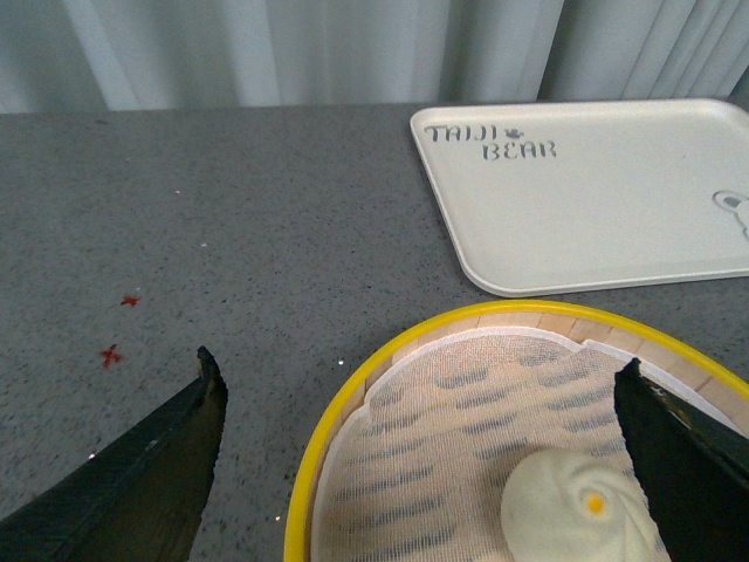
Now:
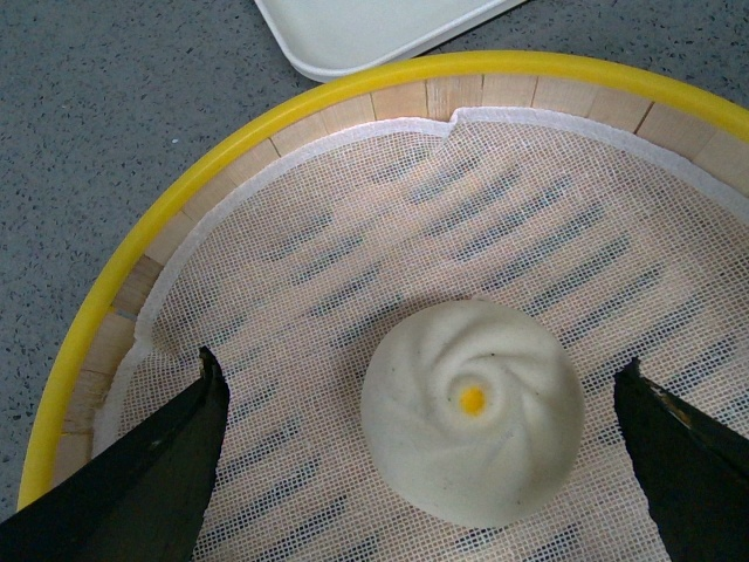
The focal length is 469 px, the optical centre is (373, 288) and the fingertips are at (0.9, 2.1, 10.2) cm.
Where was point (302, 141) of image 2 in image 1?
[492, 324]
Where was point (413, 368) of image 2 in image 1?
[555, 476]
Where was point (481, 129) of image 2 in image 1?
[597, 355]
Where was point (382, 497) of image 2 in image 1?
out of view
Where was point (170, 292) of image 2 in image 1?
[386, 382]
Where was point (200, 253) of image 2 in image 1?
[410, 366]
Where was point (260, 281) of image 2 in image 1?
[435, 397]
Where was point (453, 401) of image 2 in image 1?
[583, 500]
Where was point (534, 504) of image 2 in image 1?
out of view
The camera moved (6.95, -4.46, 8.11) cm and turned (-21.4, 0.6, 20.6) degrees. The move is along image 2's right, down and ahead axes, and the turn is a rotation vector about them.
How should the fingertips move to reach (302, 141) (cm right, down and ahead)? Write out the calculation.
Match in image 1: (492, 324)
Lens distortion: small
Corrected for the turn = (492, 324) rotated by (21.4, -0.6, -20.6) degrees = (466, 101)
Parallax in x = 466 − 302 = 164 px
Pixels from centre = 466 − 373 = 93 px
Depth = (focal length × move right − pixels from centre × move ahead) ÷ parallax = (469 × 6.95 − 93 × 8.11) ÷ 164 = (3259.55 − 754.23) ÷ 164 = 2505.32 ÷ 164 = 15.3 cm
Right of the camera = (x − centre x) × depth ÷ focal length = (302 − 373) × 15.3 ÷ 469 = -2.3 cm
Down from the camera = (y − centre y) × depth ÷ focal length = (141 − 288) × 15.3 ÷ 469 = -4.8 cm
From the fingertips = (right, down, depth) − fingertips = (-2.3, -4.8, 15.3) − (0.9, 2.1, 10.2) = (-3.2, -6.9, 5.1) cm
Is that point where the fingertips would close? no
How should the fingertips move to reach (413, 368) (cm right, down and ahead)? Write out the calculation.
Match in image 1: (555, 476)
Lens distortion: small
Corrected for the turn = (555, 476) rotated by (21.4, -0.6, -20.6) degrees = (562, 225)
Parallax in x = 562 − 413 = 149 px
Pixels from centre = 562 − 373 = 189 px
Depth = (focal length × move right − pixels from centre × move ahead) ÷ parallax = (469 × 6.95 − 189 × 8.11) ÷ 149 = (3259.55 − 1532.79) ÷ 149 = 1726.76 ÷ 149 = 11.6 cm
Right of the camera = (x − centre x) × depth ÷ focal length = (413 − 373) × 11.6 ÷ 469 = 1.0 cm
Down from the camera = (y − centre y) × depth ÷ focal length = (368 − 288) × 11.6 ÷ 469 = 2.0 cm
From the fingertips = (right, down, depth) − fingertips = (1.0, 2.0, 11.6) − (0.9, 2.1, 10.2) = (0.1, -0.1, 1.4) cm
Is that point where the fingertips would close? maybe
